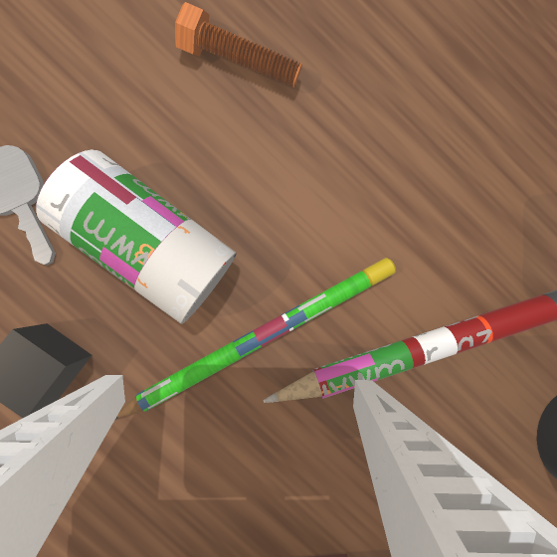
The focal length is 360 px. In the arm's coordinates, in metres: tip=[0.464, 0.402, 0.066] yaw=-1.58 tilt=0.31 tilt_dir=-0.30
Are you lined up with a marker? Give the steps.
Marker: pixel (422, 349)
Going straight down, the gripper lands at: (241, 359)
Offset right in the picture ≈ 0.073 m
Offset up in the picture ≈ 0.007 m
Picture right, in the arm's axes = (cos(yaw), sin(yaw)) = (cos(-1.58), sin(-1.58)) = (-0.009, -1.000)
Picture up, in the arm's axes = (-sin(yaw), cos(yaw)) = (1.000, -0.009)
Move = offset right · picture right + offset up · picture up = 0.073 · (-0.009, -1.000) + 0.007 · (1.000, -0.009) = (0.006, -0.073) m
New position = tip + move = (0.464, 0.402) + (0.006, -0.073) = (0.470, 0.329) m
Distance to move = √(0.006² + (-0.073)²) = 0.073 m
Lined up (within 0.02 m)? 0.073 ≥ 0.02, so no
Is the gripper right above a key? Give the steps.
Key: pixel (21, 198)
Going straight down, the gripper lands at: (241, 359)
Offset right in the picture ≈ -0.088 m
Offset up in the picture ≈ 0.063 m
Picture right, in the arm's axes = (cos(yaw), sin(yaw)) = (cos(-1.58), sin(-1.58)) = (-0.009, -1.000)
Picture up, in the arm's axes = (-sin(yaw), cos(yaw)) = (1.000, -0.009)
Move = offset right · picture right + offset up · picture up = -0.088 · (-0.009, -1.000) + 0.063 · (1.000, -0.009) = (0.064, 0.087) m
New position = tip + move = (0.464, 0.402) + (0.064, 0.087) = (0.528, 0.489) m
Distance to move = √(0.064² + 0.087²) = 0.108 m
Lined up (within 0.02 m)? 0.108 ≥ 0.02, so no
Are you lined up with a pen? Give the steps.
Pen: pixel (258, 338)
Going straight down, the gripper lands at: (241, 359)
Offset right in the picture ≈ 0.007 m
Offset up in the picture ≈ 0.010 m
Picture right, in the arm's axes = (cos(yaw), sin(yaw)) = (cos(-1.58), sin(-1.58)) = (-0.009, -1.000)
Picture up, in the arm's axes = (-sin(yaw), cos(yaw)) = (1.000, -0.009)
Move = offset right · picture right + offset up · picture up = 0.007 · (-0.009, -1.000) + 0.010 · (1.000, -0.009) = (0.010, -0.007) m
New position = tip + move = (0.464, 0.402) + (0.010, -0.007) = (0.474, 0.395) m
Distance to move = √(0.010² + (-0.007)²) = 0.012 m
Lined up (within 0.02 m)? 0.012 < 0.02, so yes
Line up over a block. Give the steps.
Block: pixel (37, 367)
Going straight down, the gripper lands at: (241, 359)
Offset right in the picture ≈ -0.069 m
Offset up in the picture ≈ 0.001 m
Picture right, in the arm's axes = (cos(yaw), sin(yaw)) = (cos(-1.58), sin(-1.58)) = (-0.009, -1.000)
Picture up, in the arm's axes = (-sin(yaw), cos(yaw)) = (1.000, -0.009)
Move = offset right · picture right + offset up · picture up = -0.069 · (-0.009, -1.000) + 0.001 · (1.000, -0.009) = (0.002, 0.069) m
New position = tip + move = (0.464, 0.402) + (0.002, 0.069) = (0.466, 0.471) m
Distance to move = √(0.002² + 0.069²) = 0.069 m
Lined up already (within 0.02 m)? 0.069 ≥ 0.02, so no
